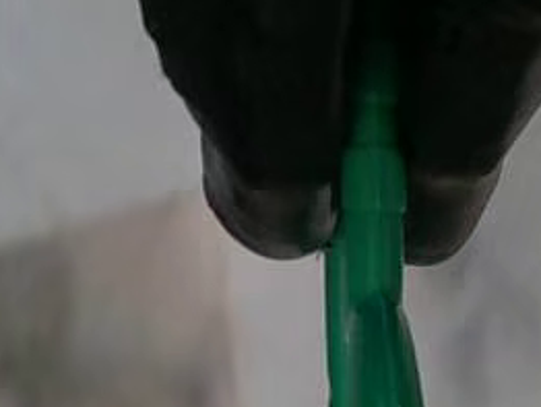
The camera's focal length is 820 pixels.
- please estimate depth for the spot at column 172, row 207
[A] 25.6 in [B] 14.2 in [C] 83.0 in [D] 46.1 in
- A
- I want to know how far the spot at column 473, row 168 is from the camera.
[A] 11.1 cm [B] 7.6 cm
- B
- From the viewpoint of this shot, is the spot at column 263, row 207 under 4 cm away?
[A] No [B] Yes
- A
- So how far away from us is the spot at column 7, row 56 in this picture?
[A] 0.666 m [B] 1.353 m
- A
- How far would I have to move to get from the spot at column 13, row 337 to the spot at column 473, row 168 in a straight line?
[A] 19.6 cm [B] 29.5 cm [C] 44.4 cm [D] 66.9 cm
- D
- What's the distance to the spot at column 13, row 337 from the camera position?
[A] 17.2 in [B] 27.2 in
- B
